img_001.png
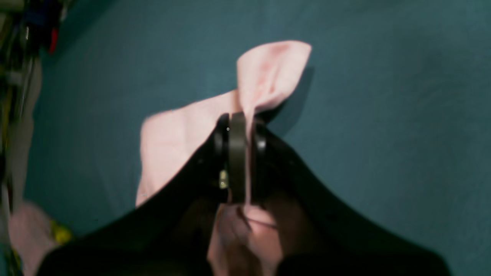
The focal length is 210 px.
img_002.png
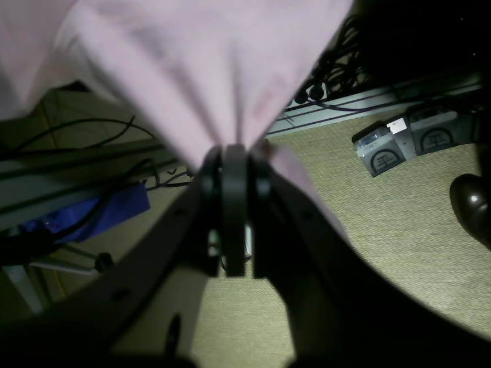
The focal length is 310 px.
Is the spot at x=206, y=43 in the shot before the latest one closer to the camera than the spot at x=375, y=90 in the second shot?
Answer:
yes
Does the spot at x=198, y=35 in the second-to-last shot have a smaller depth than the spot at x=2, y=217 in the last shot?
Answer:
yes
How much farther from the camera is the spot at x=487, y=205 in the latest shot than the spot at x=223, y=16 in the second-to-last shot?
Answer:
54.5 cm
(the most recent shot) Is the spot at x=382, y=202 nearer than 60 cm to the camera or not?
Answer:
no
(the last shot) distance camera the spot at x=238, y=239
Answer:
9.4 cm
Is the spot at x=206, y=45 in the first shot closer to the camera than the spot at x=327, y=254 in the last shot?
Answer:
no
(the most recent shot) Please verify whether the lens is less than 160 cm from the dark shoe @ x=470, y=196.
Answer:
yes
